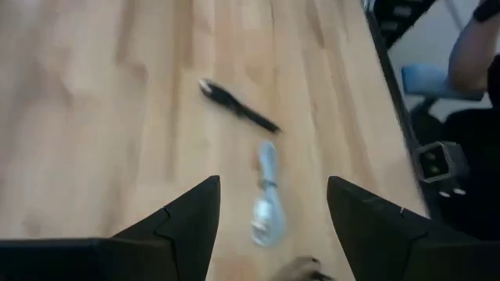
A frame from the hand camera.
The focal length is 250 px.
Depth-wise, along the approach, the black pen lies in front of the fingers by 267 mm.
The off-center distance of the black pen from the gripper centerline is 31 mm to the left.
